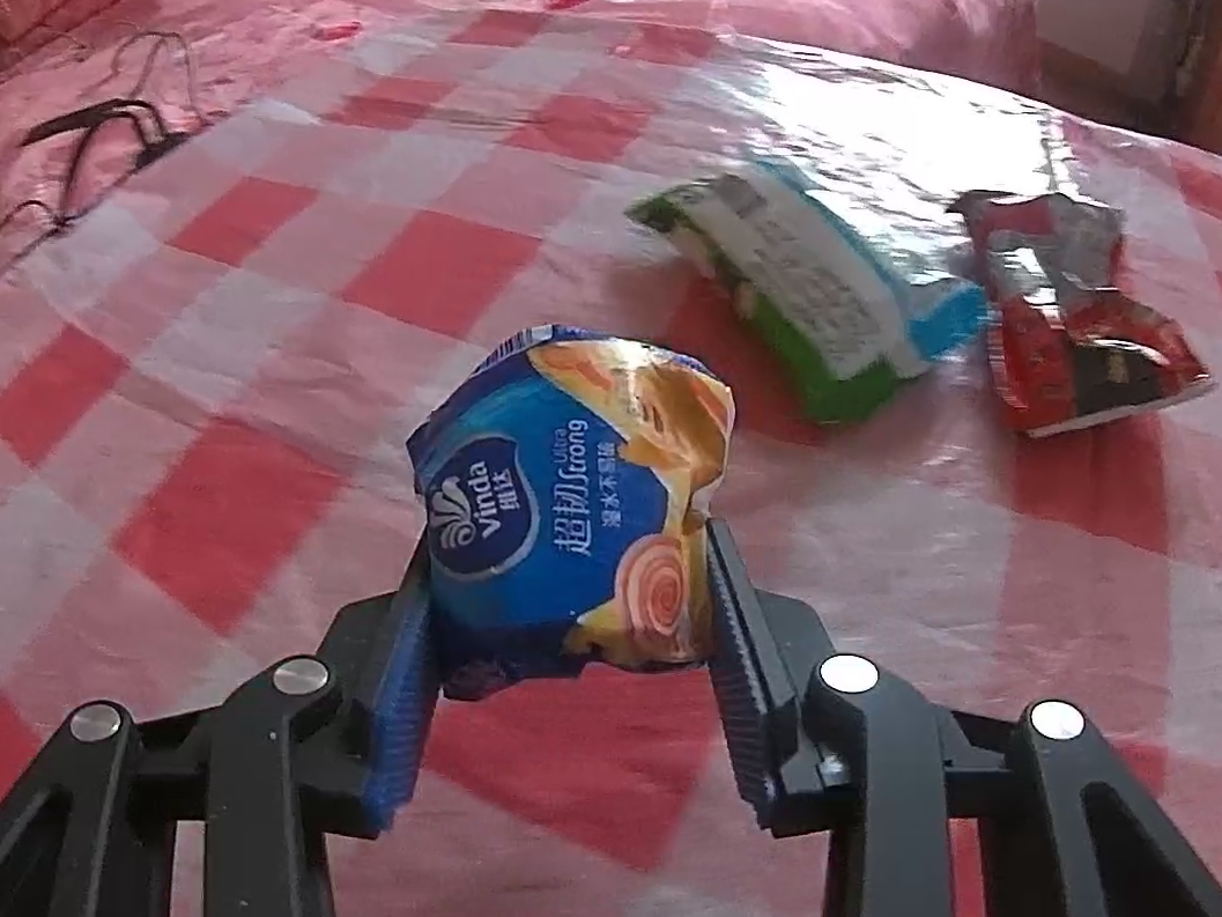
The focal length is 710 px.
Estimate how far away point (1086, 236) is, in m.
0.202
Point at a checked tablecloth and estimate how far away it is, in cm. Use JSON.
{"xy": [234, 500], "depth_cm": 17.7}
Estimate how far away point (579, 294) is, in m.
0.230
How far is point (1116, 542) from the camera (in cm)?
14.9
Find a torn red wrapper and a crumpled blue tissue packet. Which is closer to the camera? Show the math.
Torn red wrapper: pixel (1078, 315), depth ≈ 18.5 cm
Crumpled blue tissue packet: pixel (569, 500), depth ≈ 9.6 cm
Compare the depths: 9.6 < 18.5
Closer: crumpled blue tissue packet
